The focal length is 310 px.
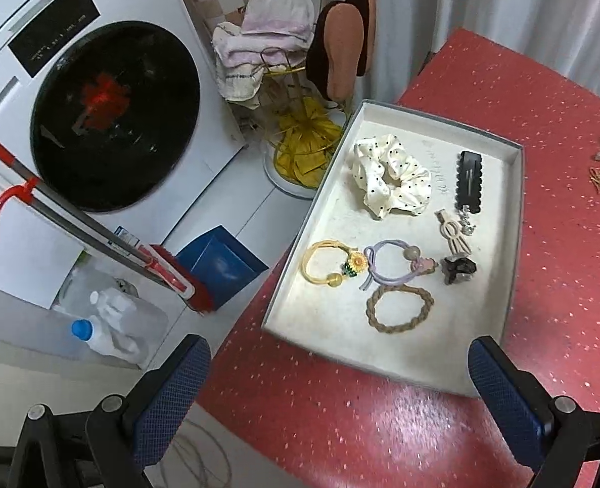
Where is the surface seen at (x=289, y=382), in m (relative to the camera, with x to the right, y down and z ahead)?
(-0.013, 0.132, 0.280)

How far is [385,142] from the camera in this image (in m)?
0.310

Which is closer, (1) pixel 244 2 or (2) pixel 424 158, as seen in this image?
(2) pixel 424 158

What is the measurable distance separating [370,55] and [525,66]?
0.368 meters

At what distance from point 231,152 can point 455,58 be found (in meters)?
0.814

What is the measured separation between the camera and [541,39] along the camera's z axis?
43.4cm

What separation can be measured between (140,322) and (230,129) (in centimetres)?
67.4

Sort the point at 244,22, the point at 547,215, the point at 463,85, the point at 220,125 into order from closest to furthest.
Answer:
the point at 547,215
the point at 463,85
the point at 244,22
the point at 220,125

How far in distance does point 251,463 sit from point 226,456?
0.256 feet

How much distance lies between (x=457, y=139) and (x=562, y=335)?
0.266m

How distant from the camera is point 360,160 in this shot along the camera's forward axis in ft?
0.972

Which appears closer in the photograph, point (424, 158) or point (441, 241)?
point (441, 241)

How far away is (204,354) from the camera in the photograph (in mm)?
105

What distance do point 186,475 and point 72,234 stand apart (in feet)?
2.474

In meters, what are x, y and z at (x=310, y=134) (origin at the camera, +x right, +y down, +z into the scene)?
(0.028, -0.371, 1.022)

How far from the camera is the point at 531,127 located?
34.5 centimetres

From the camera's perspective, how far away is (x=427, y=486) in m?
0.213

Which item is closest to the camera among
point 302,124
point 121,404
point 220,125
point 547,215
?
point 121,404

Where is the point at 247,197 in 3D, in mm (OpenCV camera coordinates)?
(-181, -159, 1055)

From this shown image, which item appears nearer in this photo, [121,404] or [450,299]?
[121,404]

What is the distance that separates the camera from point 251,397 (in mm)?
280

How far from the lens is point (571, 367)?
0.219 meters

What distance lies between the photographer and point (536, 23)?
417 millimetres
